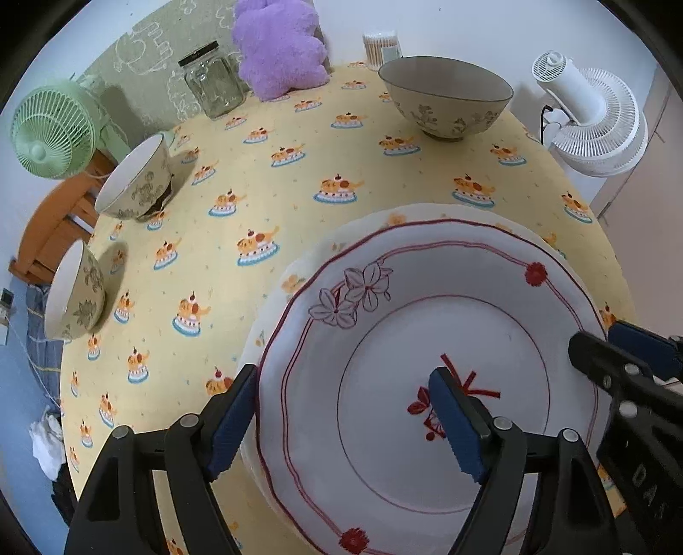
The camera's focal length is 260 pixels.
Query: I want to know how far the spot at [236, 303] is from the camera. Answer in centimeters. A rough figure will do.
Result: 19 centimeters
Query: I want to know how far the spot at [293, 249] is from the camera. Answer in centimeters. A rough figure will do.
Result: 19 centimeters
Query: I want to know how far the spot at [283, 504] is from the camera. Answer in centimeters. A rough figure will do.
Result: 9 centimeters
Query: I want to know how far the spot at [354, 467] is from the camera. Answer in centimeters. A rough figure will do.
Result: 11 centimeters
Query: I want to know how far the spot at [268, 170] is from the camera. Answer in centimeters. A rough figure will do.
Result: 24 centimeters
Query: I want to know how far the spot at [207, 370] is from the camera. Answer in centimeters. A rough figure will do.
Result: 17 centimeters
